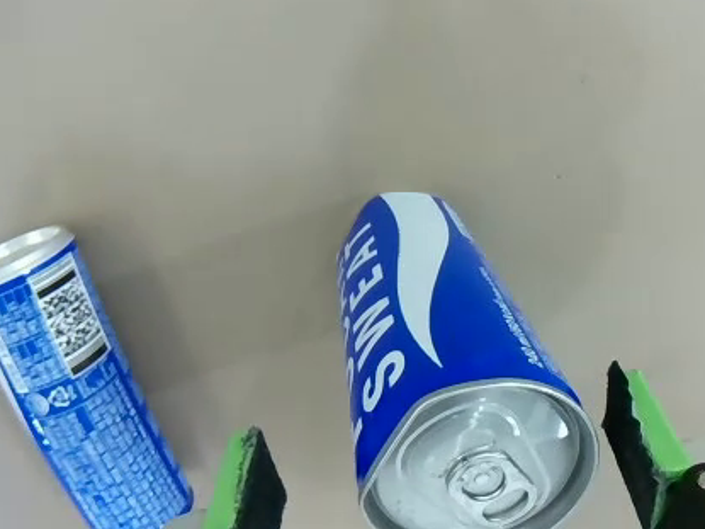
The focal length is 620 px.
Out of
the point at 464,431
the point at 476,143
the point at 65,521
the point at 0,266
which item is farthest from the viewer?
the point at 65,521

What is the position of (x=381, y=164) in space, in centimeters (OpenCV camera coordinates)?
(1.1, -3.7, 22.7)

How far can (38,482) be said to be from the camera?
28.4 centimetres

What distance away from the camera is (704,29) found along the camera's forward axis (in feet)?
0.68

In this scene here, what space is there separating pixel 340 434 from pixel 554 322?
0.11 meters

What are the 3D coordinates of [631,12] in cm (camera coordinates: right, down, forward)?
(10.6, -9.7, 20.6)

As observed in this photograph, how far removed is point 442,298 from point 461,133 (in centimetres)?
10.1

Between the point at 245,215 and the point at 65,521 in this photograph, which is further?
the point at 65,521

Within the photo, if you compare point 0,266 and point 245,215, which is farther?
point 245,215

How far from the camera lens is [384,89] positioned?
0.22 meters

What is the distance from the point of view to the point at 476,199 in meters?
0.23

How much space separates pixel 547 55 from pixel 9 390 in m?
0.24

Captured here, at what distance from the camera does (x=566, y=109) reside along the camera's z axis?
220 mm

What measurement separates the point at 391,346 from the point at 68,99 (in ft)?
0.53

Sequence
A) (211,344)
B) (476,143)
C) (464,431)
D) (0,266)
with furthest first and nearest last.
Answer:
1. (211,344)
2. (476,143)
3. (0,266)
4. (464,431)

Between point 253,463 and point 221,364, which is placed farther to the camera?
point 221,364

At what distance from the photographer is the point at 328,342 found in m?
0.26

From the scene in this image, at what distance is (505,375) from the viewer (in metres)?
0.11

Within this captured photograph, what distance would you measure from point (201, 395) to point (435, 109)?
0.16m

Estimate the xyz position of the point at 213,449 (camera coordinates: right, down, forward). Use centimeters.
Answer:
(-6.6, 8.6, 27.5)

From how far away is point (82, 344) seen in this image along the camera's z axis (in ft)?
0.68

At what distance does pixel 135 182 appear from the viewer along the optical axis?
8.92 inches

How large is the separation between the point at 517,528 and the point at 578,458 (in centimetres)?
2.1
